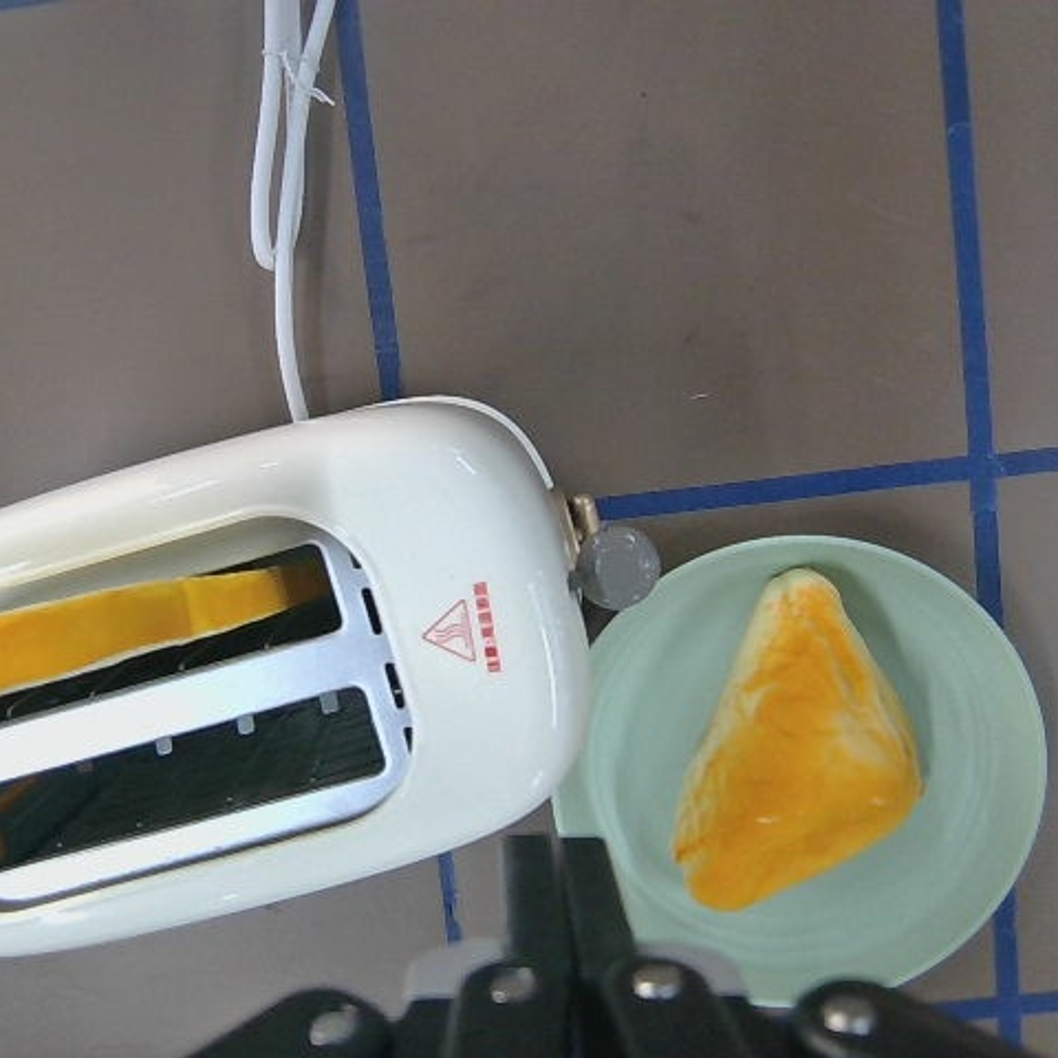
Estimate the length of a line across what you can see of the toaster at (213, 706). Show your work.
Physical size ≈ 12.9 cm
Edge pixels: (148, 464), (267, 902)
Apparent size = √((267 − 148)² + (902 − 464)²) = 454 px
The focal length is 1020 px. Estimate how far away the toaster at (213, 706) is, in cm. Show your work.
Distance = focal length × physical size ÷ apparent size = 1020 × 12.9 ÷ 454 = 29.0 cm
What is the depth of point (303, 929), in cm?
46.2
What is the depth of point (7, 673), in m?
0.209
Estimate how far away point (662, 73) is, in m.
0.408
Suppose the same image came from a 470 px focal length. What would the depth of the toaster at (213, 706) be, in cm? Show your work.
Distance = focal length × physical size ÷ apparent size = 470 × 12.9 ÷ 454 = 13.4 cm
